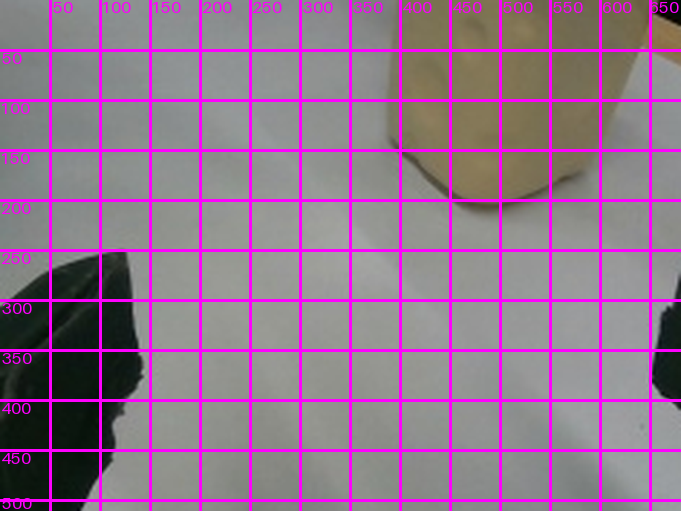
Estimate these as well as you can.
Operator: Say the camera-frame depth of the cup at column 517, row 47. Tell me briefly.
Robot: Somewhere near 0.223 meters.
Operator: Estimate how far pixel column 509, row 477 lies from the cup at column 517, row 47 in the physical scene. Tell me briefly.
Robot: That's roughly 0.146 meters.
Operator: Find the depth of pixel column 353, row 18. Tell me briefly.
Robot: Roughly 0.417 meters.
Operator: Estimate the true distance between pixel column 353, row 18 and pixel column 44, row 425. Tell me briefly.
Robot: ~0.391 meters
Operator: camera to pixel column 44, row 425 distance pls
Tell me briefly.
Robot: Its depth is about 0.070 meters.
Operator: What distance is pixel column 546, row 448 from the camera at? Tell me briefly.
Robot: Somewhere near 0.203 meters.
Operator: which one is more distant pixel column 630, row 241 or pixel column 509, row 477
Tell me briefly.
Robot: Pixel column 630, row 241 is further.
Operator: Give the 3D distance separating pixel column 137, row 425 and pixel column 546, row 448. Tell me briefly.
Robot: roughly 0.132 meters
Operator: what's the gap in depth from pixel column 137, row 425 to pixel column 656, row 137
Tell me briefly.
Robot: Pixel column 656, row 137 sits 0.131 meters further back.
